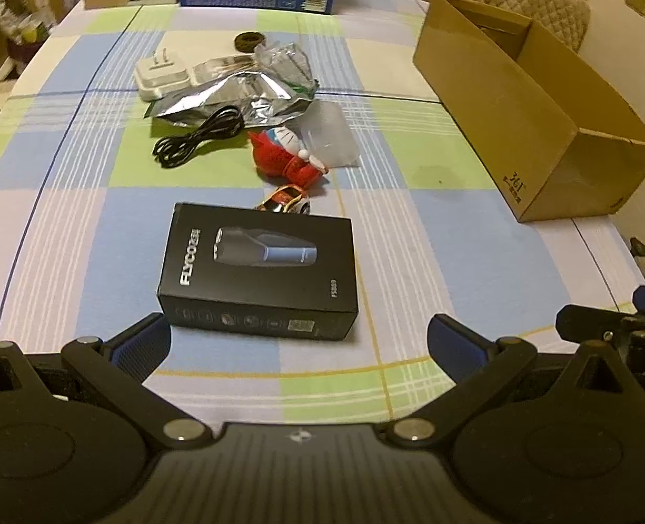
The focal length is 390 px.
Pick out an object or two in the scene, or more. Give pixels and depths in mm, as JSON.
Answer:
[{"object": "open carton", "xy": [528, 119], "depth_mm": 344}, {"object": "black box", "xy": [260, 269], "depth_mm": 251}]

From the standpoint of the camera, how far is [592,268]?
373 mm

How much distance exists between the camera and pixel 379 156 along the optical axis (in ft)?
1.346

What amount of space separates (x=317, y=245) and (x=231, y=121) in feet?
0.575

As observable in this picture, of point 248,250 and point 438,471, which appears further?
point 248,250

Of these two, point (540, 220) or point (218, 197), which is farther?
point (540, 220)

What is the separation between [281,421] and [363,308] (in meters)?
0.107

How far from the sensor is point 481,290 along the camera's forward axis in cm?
33.0

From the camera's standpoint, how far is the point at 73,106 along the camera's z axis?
37.4 centimetres

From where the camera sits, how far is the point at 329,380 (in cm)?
26.3

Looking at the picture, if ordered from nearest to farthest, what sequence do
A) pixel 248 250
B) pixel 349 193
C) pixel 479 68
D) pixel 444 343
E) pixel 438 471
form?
1. pixel 438 471
2. pixel 444 343
3. pixel 248 250
4. pixel 349 193
5. pixel 479 68

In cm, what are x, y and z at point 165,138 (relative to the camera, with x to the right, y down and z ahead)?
(-15.3, -11.8, 34.8)

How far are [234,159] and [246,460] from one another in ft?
1.140

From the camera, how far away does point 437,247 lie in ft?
1.148

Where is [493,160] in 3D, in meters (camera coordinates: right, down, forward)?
(0.200, -0.113, 0.417)

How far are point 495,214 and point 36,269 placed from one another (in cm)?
44.1

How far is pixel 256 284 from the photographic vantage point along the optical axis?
24.5cm

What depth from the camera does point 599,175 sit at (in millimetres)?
348
